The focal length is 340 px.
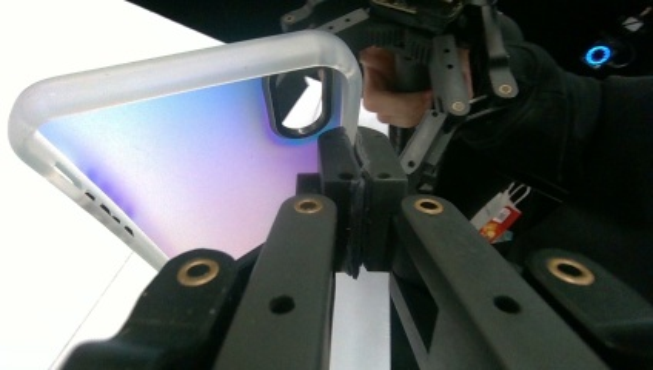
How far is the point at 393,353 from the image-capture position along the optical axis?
0.253 m

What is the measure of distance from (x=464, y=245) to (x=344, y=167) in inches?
1.54

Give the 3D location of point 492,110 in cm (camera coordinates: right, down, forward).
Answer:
(7.6, -3.5, 15.3)

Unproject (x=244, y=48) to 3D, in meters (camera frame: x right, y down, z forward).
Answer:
(-0.022, -0.037, 0.090)

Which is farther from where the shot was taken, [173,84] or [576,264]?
[173,84]

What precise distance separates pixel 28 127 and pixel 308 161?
0.095 metres

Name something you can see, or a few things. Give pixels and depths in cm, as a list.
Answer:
- case (191, 154): 12.1 cm

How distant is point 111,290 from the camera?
0.695 feet

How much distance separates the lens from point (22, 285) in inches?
7.75

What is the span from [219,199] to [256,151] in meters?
0.033

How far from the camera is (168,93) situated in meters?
0.090

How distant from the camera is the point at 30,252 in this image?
0.210m

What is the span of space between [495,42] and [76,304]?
0.273 meters

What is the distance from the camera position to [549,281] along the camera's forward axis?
59mm

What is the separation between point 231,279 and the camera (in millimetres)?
61

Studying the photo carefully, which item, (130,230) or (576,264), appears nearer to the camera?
(576,264)

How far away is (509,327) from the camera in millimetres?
49

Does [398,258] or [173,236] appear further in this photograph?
[173,236]
